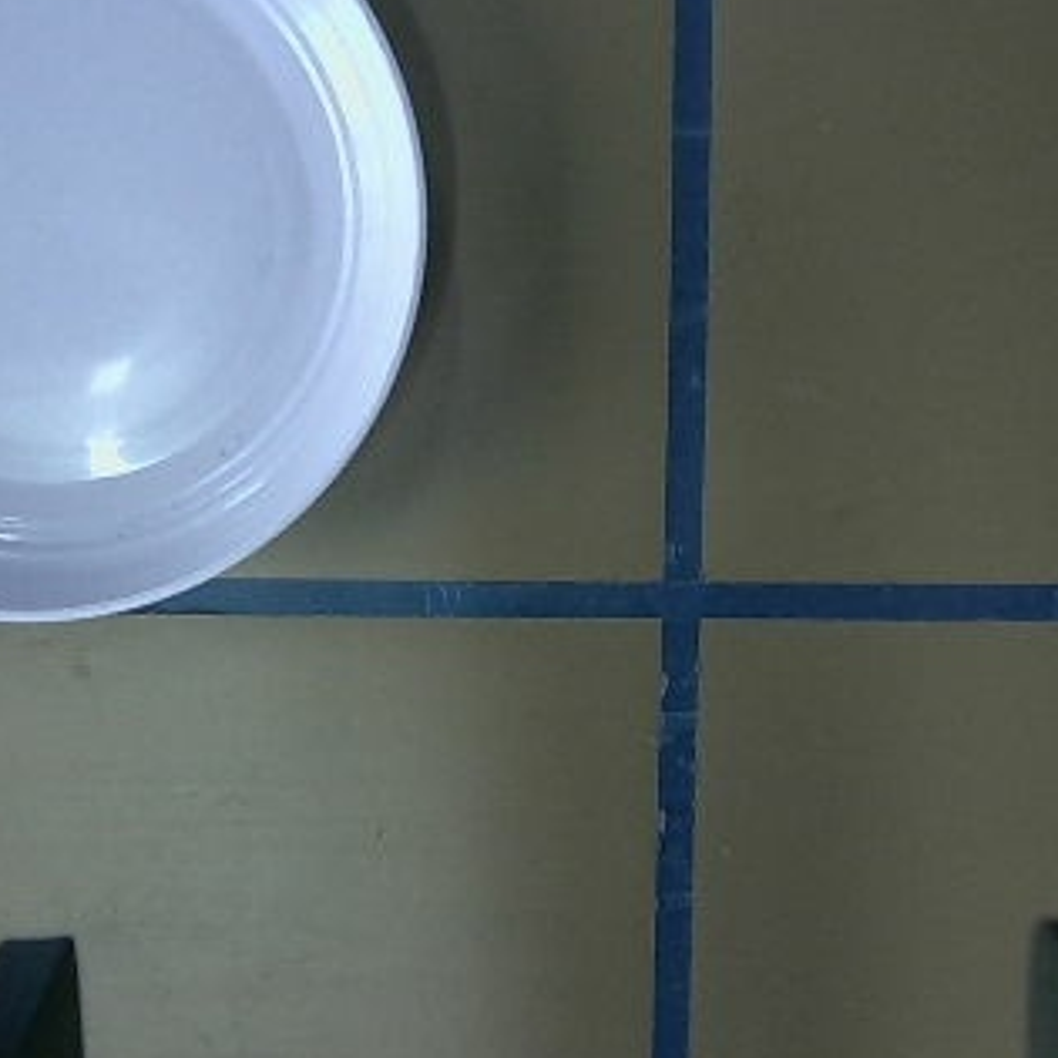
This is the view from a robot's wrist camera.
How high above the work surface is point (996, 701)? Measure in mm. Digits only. 0
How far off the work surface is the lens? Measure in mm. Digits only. 406
